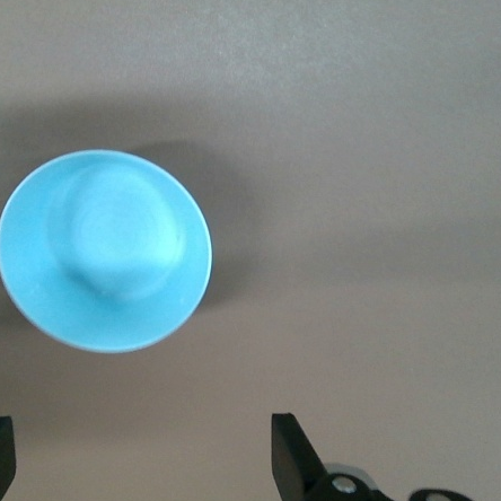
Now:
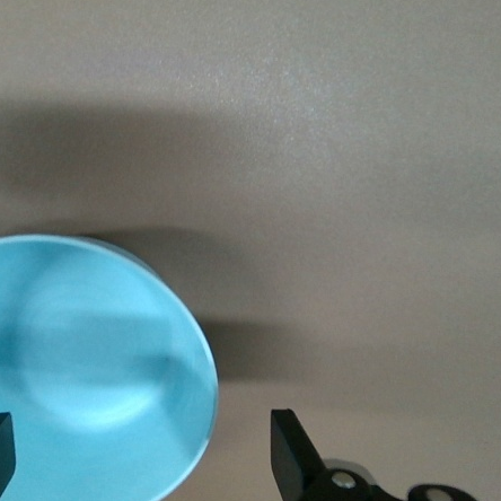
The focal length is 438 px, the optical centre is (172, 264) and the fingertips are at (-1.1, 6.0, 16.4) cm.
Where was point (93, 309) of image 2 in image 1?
[123, 209]
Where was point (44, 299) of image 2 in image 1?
[88, 206]
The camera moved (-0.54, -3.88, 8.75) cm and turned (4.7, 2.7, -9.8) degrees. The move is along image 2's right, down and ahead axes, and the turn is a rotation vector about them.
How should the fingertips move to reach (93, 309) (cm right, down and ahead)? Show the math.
Same point in image 1: (123, 209)
Lens distortion: small
Corrected for the turn = (123, 209) rotated by (-4.7, -2.7, 9.8) degrees = (110, 236)
Shift in y = 236 − 309 = -73 px
Pixels from centre = 236 − 264 = -28 px
Depth = (focal length × move down − pixels from centre × move ahead) ÷ shift = (438 × (-3.88) − (-28) × 8.75) ÷ (-73) = (-1699.44 − (-245)) ÷ (-73) = -1454.44 ÷ (-73) = 19.9 cm
Right of the camera = (x − centre x) × depth ÷ focal length = (93 − 172) × 19.9 ÷ 438 = -3.6 cm
Down from the camera = (y − centre y) × depth ÷ focal length = (309 − 264) × 19.9 ÷ 438 = 2.0 cm
From the fingertips = (right, down, depth) − fingertips = (-3.6, 2.0, 19.9) − (-1.1, 6.0, 16.4) = (-2.5, -4.0, 3.5) cm
Between the fingers? no
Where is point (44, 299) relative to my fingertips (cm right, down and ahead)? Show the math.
Same point in image 1: (88, 206)
Lens distortion: small
Corrected for the turn = (88, 206) rotated by (-4.7, -2.7, 9.8) degrees = (75, 227)
Shift in y = 227 − 299 = -72 px
Pixels from centre = 227 − 264 = -37 px
Depth = (focal length × move down − pixels from centre × move ahead) ÷ shift = (438 × (-3.88) − (-37) × 8.75) ÷ (-72) = (-1699.44 − (-323.75)) ÷ (-72) = -1375.69 ÷ (-72) = 19.1 cm
Right of the camera = (x − centre x) × depth ÷ focal length = (44 − 172) × 19.1 ÷ 438 = -5.6 cm
Down from the camera = (y − centre y) × depth ÷ focal length = (299 − 264) × 19.1 ÷ 438 = 1.5 cm
From the fingertips = (right, down, depth) − fingertips = (-5.6, 1.5, 19.1) − (-1.1, 6.0, 16.4) = (-4.5, -4.5, 2.7) cm
Between the fingers? no
